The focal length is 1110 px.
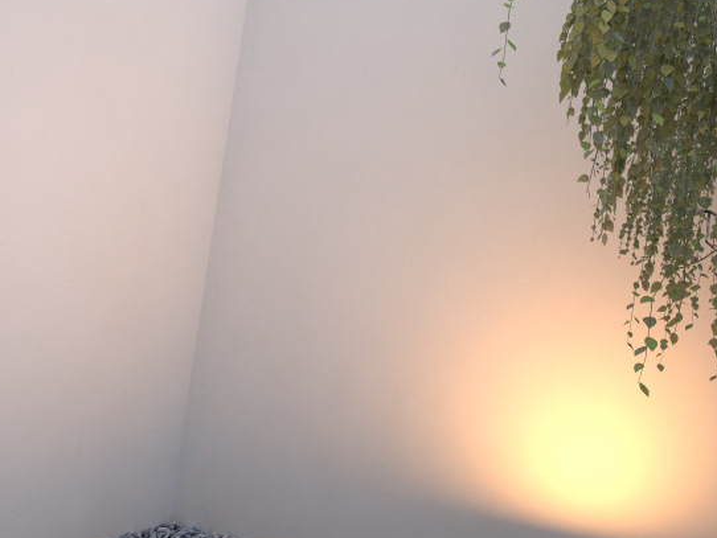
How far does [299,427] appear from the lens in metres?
4.04

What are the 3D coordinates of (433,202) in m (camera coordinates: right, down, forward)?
(0.25, -0.22, 3.82)

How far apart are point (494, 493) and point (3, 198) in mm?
1744

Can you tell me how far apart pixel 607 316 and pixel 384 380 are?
825 mm

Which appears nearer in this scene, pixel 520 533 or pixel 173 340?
pixel 520 533

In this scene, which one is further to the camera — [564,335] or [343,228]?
[343,228]

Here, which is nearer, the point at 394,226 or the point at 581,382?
the point at 581,382

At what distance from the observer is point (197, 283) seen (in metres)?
4.20

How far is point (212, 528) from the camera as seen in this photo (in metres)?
4.20

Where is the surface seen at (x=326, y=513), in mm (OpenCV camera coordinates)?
(-87, 859, 3986)

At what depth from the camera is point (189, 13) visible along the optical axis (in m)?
3.91

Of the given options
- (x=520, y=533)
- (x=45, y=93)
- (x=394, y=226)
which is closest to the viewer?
(x=45, y=93)

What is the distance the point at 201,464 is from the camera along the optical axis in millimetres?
4223

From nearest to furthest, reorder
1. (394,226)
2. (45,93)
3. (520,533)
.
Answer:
1. (45,93)
2. (520,533)
3. (394,226)

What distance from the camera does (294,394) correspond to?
405 cm

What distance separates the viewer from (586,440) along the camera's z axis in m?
3.55

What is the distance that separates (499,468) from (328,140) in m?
1.30

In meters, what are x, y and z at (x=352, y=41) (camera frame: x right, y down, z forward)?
(-0.02, -0.79, 3.98)

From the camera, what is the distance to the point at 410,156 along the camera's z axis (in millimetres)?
3866

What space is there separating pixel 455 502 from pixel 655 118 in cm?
211

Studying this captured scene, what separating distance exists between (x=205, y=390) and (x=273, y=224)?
0.66m

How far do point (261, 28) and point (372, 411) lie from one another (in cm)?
143

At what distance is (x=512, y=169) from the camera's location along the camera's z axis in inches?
145
